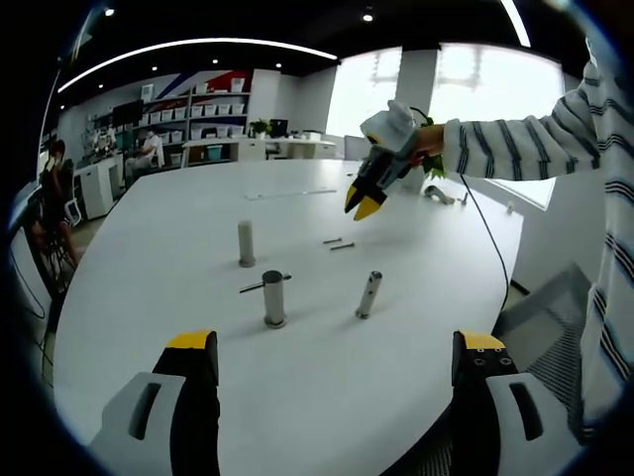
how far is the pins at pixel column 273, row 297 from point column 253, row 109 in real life They're about 542.7 cm apart.
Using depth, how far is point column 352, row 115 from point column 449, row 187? About 290.1 cm, straight-line.
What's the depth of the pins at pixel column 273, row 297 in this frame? Approximately 18.7 cm.
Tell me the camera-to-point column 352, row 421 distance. It's 12.9 cm away.
